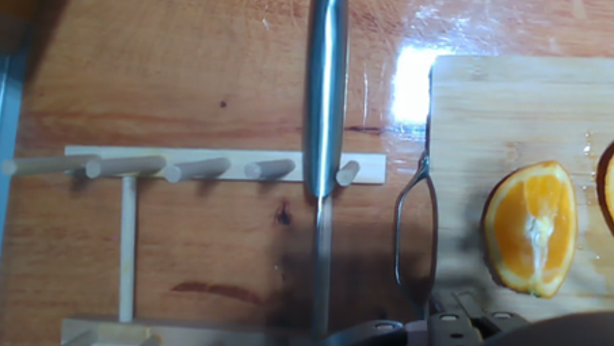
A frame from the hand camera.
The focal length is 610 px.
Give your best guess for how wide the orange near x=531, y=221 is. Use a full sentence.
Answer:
The estimated width of the orange near x=531, y=221 is 54 mm.
